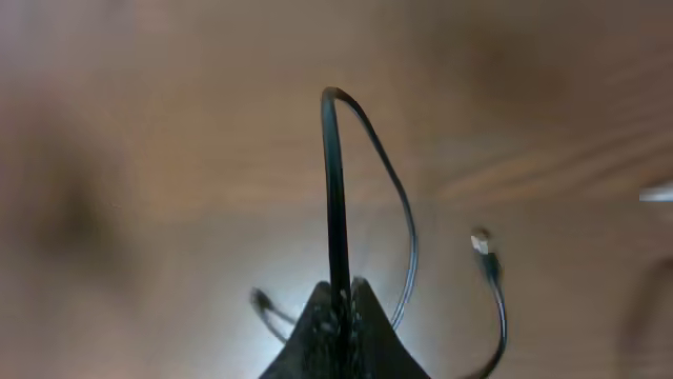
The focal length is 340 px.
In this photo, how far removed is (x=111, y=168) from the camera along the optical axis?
0.390 metres

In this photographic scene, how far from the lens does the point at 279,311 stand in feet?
1.135

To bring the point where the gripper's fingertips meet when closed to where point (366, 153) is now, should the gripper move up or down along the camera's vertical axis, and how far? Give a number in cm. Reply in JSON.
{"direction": "up", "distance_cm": 6.9}

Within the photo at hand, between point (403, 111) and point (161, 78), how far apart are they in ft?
0.895

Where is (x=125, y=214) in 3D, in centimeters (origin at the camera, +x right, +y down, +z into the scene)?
(-23.5, 3.0, 38.4)

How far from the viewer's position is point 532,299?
1.001 ft

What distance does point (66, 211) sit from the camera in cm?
39.8

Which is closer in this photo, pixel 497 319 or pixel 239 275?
pixel 497 319

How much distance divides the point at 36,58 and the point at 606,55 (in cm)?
62.5

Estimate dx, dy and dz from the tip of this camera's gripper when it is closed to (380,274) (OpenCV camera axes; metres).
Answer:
(0.045, 0.049, 0.235)

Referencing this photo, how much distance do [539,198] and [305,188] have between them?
220 mm

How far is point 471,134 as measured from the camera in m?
0.322

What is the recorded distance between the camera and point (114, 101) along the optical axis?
39.4 centimetres

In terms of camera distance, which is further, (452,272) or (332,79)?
(332,79)

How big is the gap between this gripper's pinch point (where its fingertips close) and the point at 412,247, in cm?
24.5

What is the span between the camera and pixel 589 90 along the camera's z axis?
1.004ft

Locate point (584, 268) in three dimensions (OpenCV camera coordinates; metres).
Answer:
(0.222, 0.072, 0.299)

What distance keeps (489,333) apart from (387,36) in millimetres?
300

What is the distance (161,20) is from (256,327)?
358mm

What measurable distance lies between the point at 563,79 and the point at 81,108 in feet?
1.702

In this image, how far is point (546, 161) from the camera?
12.17 inches

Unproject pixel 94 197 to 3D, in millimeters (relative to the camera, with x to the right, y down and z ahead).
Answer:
(-277, 11, 392)

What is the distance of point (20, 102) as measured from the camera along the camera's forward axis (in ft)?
1.373

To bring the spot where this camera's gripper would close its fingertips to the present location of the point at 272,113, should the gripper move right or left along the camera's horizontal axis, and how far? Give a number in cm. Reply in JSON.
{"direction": "left", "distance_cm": 6.3}

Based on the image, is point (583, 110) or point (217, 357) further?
point (217, 357)
